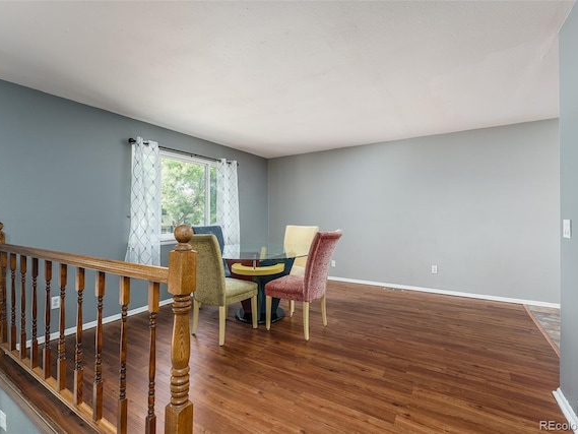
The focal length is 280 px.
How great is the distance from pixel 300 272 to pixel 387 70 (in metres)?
2.20

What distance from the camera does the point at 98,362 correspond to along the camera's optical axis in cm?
133

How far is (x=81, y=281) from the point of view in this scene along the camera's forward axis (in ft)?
4.64

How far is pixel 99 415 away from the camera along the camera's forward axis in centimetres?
134

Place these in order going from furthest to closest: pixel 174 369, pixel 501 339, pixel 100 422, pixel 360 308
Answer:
1. pixel 360 308
2. pixel 501 339
3. pixel 100 422
4. pixel 174 369

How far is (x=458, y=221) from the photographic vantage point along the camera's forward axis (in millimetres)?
4158

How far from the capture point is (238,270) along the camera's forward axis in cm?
281

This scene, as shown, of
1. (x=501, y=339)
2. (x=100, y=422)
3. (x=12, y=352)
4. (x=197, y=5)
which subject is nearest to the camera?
(x=100, y=422)

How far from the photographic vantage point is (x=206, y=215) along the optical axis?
439 centimetres

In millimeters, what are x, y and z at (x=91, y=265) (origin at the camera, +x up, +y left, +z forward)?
(-234, 950, 1340)

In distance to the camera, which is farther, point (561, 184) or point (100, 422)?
point (561, 184)

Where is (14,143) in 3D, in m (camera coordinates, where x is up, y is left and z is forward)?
(0.63, 2.37, 2.38)

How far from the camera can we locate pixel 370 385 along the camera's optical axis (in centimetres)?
194

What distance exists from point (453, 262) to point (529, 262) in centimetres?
84

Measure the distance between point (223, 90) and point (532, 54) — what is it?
246 centimetres

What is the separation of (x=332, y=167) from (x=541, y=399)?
13.0 feet

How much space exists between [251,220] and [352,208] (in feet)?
6.11

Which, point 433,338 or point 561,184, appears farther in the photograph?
point 433,338

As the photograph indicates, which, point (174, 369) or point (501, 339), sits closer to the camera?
point (174, 369)

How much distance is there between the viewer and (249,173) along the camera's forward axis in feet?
17.4

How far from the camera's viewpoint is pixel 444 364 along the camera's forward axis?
7.33 feet

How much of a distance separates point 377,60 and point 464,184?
108 inches

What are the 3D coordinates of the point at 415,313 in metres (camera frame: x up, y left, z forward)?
(-1.13, -1.48, 3.38)
